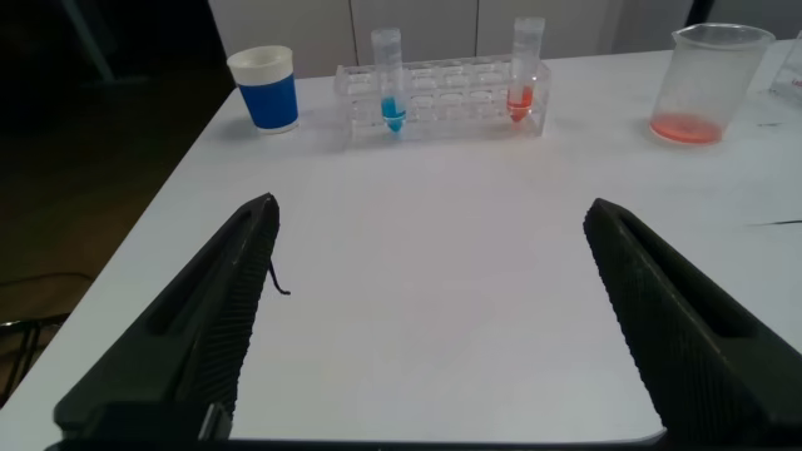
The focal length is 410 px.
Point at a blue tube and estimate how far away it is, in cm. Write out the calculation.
Location: (390, 85)
Edges: (385, 28), (395, 133)
Apparent size = √((395 - 385)² + (133 - 28)²) = 105 px
Physical size ≈ 11.3 cm
Distance from the camera = focal length · physical size / apparent size = 410 · 11.3 / 105 = 44.1 cm
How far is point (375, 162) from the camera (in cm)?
45.7
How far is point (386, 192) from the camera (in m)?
0.41
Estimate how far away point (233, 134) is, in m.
0.53
